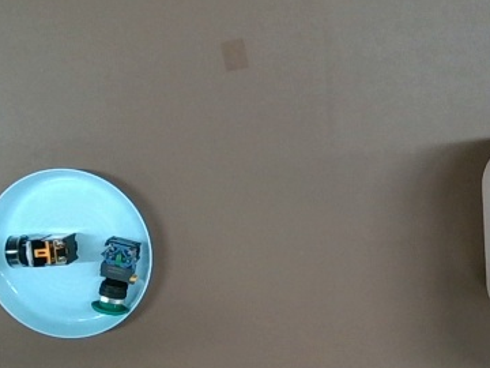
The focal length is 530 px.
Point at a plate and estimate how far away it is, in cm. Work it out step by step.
Pixel: (55, 201)
Opposite edges: (66, 169), (66, 337)
Span in pixels = 337 - 169 = 168 px
Physical span ~ 18.3 cm
Distance = focal length * physical span / span in pixels = 530 * 18.3 / 168 = 57.7 cm
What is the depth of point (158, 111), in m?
0.552
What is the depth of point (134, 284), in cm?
56.7
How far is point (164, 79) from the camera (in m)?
0.547
